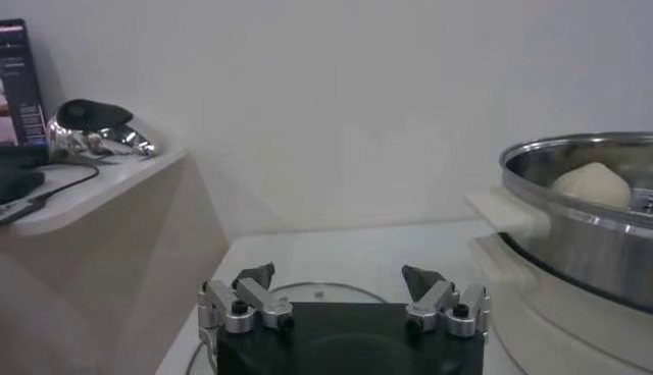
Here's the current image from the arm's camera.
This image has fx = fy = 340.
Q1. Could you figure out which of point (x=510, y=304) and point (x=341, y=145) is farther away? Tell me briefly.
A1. Point (x=341, y=145), it's more distant.

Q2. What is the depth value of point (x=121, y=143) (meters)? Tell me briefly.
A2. It's about 0.603 m away.

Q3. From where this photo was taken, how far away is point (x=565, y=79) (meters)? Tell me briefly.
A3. The camera is 0.598 m from point (x=565, y=79).

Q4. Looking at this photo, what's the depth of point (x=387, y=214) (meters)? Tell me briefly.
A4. Estimated at 0.705 m.

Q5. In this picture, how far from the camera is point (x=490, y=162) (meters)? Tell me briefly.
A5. Close to 0.660 m.

